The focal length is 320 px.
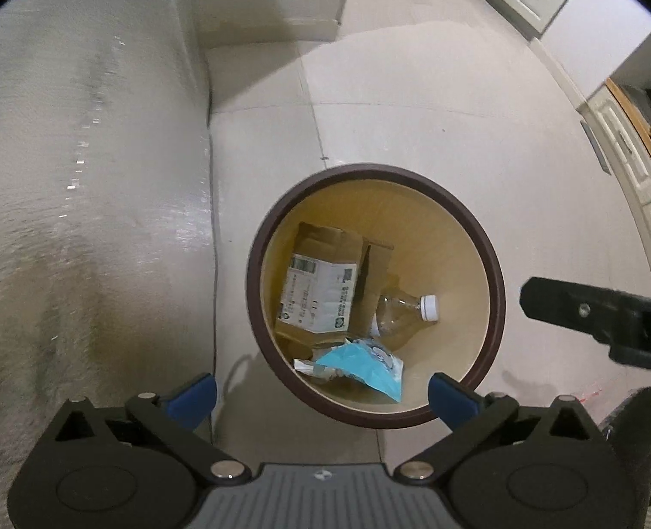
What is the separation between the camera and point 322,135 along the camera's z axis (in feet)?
2.100

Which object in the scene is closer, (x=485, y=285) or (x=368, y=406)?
(x=368, y=406)

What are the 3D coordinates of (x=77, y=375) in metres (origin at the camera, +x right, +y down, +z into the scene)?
(-0.150, 0.062, 0.142)

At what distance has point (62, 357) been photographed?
0.131 metres

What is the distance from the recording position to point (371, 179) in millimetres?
312

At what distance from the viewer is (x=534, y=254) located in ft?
2.064

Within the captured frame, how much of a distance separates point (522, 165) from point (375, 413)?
0.799 meters

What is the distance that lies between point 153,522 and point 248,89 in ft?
2.600

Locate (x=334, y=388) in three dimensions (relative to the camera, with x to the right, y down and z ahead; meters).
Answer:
(0.009, 0.123, 0.303)

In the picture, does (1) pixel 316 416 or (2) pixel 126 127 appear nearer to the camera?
(2) pixel 126 127

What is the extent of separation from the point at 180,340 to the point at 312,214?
0.211 meters

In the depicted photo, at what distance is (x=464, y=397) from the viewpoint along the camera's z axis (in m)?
0.101

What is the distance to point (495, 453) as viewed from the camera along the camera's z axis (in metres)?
0.056

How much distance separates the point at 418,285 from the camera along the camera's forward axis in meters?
0.388

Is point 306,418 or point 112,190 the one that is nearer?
point 112,190

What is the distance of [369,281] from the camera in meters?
0.378

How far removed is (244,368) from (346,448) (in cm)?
20.9
